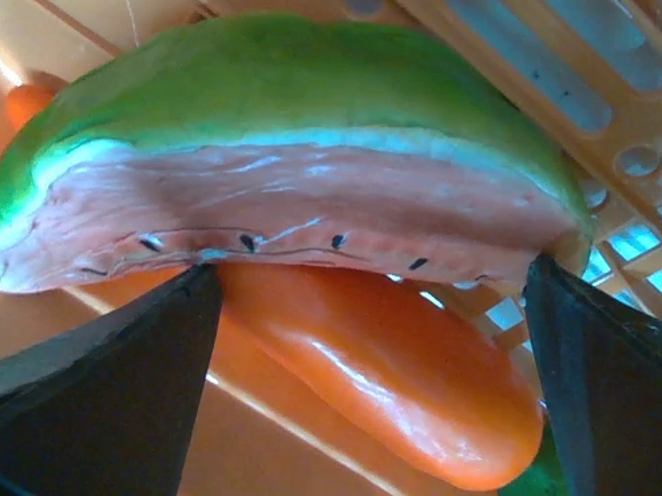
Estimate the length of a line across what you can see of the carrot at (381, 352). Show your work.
Actual size ≈ 3.4 cm
Opposite edges: (339, 410), (422, 297)
Size in pixels = √((422 - 339)² + (410 - 297)²) = 140 px
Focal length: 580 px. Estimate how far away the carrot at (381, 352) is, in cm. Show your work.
Distance = focal length · actual size / size in pixels = 580 · 3.4 / 140 = 14.1 cm
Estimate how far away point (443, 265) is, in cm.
13.0
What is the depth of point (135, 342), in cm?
9.5
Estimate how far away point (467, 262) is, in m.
0.13
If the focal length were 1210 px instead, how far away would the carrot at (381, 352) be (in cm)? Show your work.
Distance = focal length · actual size / size in pixels = 1210 · 3.4 / 140 = 29.4 cm
